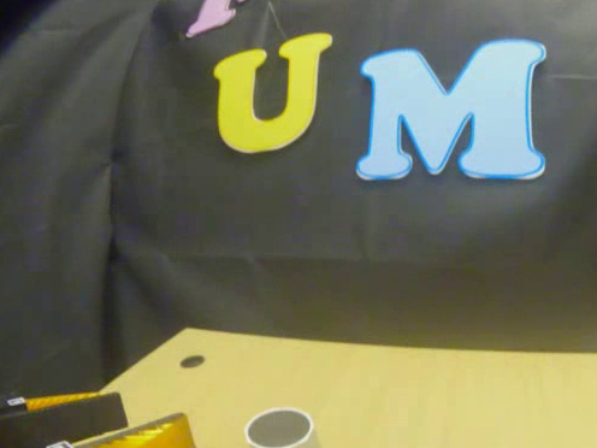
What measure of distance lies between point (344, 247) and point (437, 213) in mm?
224

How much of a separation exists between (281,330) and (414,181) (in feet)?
1.740

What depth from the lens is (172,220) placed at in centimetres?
106.2

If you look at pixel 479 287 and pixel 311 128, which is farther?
pixel 311 128

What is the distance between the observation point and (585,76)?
1.837ft

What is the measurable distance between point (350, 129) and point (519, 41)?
404 mm

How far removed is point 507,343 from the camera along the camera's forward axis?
0.700 meters

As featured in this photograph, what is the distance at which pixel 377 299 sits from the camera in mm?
836

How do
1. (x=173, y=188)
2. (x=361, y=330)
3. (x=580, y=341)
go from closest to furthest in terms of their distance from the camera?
(x=580, y=341) < (x=361, y=330) < (x=173, y=188)

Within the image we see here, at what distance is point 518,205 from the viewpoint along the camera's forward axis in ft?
2.157

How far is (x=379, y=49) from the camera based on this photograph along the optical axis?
77.7cm

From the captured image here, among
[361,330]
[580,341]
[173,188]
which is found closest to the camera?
[580,341]

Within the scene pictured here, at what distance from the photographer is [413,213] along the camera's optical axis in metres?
0.771

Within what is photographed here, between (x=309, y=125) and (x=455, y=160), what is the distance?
343 millimetres

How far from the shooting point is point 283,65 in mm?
906

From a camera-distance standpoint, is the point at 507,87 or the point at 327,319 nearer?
the point at 507,87

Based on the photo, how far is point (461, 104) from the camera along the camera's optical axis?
2.297 feet

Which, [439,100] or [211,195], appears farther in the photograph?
[211,195]

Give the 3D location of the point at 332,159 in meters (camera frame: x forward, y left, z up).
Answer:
(0.847, -0.066, 0.158)

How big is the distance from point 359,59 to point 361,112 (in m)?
0.148

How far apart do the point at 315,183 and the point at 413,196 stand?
0.226m

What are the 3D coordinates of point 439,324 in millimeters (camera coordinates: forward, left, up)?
(773, -305, -249)

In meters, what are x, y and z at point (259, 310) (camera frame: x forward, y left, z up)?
(0.985, 0.108, -0.238)
